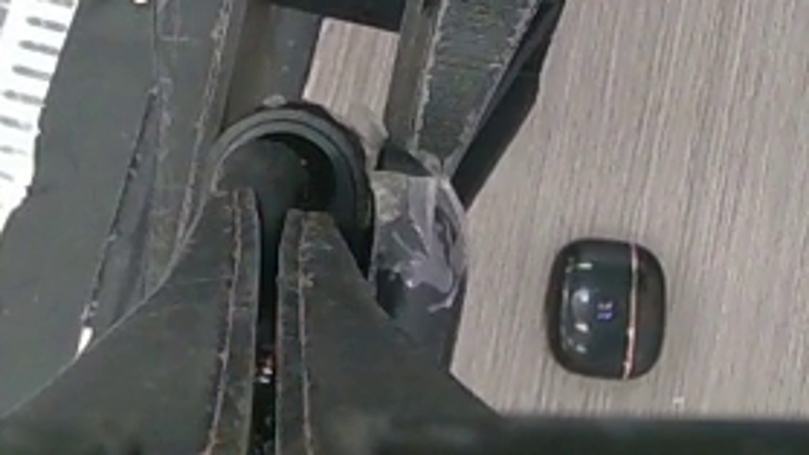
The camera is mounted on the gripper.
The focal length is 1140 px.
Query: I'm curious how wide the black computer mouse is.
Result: 4.5 centimeters wide.
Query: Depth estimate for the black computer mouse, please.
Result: Estimated at 42.8 centimeters.
